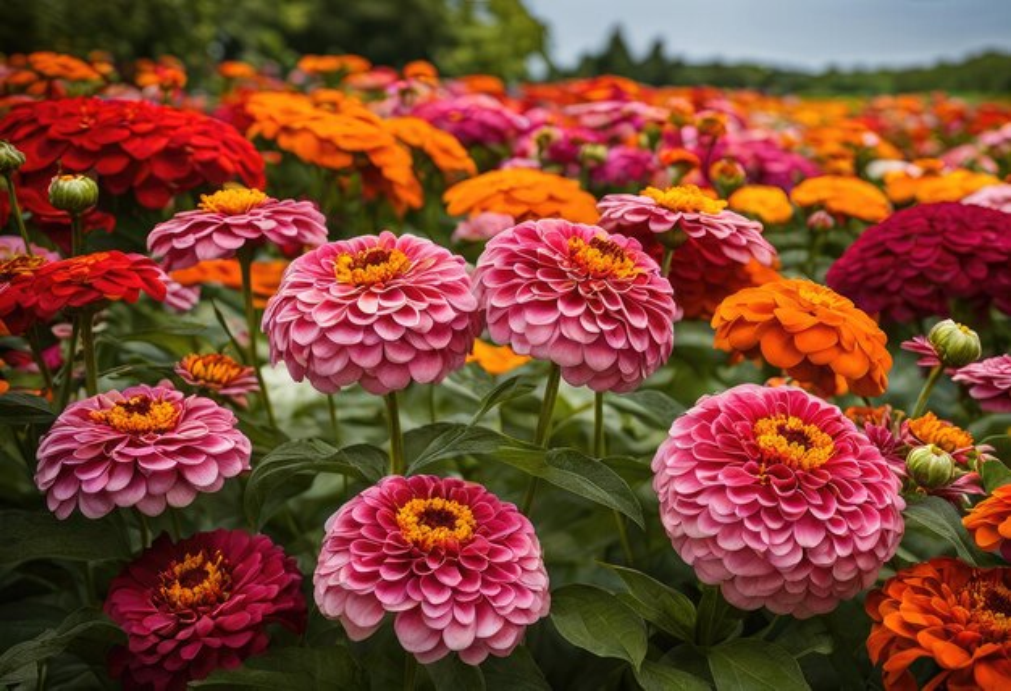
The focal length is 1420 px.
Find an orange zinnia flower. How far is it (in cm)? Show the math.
Location: (806, 336)
Edges: (721, 304), (890, 365)
Size in pixels = sqrt((890 - 721)^2 + (365 - 304)^2) = 180 px
Real size: about 8.2 cm
Depth = focal length * real size / size in pixels = 1420 * 8.2 / 180 = 64.7 cm
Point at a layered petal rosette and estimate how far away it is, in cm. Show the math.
Location: (776, 501)
Edges: (672, 433), (882, 562)
Size in pixels = sqrt((882 - 672)^2 + (562 - 433)^2) = 246 px
Real size: about 10.2 cm
Depth = focal length * real size / size in pixels = 1420 * 10.2 / 246 = 58.9 cm
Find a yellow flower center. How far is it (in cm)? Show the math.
Location: (139, 415)
Edges: (91, 417), (178, 415)
Size in pixels = sqrt((178 - 91)^2 + (417 - 415)^2) = 87 px
Real size: about 3.9 cm
Depth = focal length * real size / size in pixels = 1420 * 3.9 / 87 = 63.7 cm
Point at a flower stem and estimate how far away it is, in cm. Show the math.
Location: (254, 330)
Edges: (243, 247), (273, 427)
Size in pixels = sqrt((273 - 243)^2 + (427 - 247)^2) = 182 px
Real size: about 9.1 cm
Depth = focal length * real size / size in pixels = 1420 * 9.1 / 182 = 71.0 cm
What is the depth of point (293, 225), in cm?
70.0
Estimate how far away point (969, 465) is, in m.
0.68
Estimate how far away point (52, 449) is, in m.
0.62
